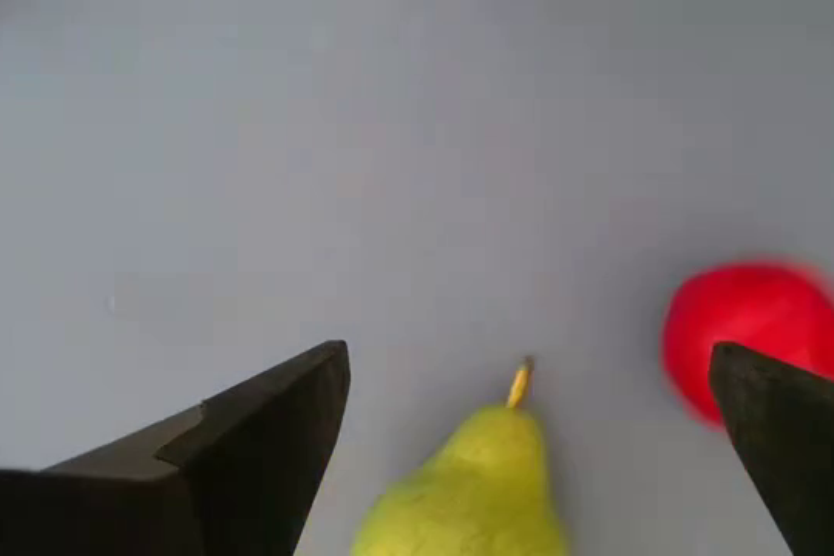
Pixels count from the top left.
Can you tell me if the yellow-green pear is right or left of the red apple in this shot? left
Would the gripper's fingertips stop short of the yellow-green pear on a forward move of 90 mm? No
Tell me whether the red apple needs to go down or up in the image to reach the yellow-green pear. down
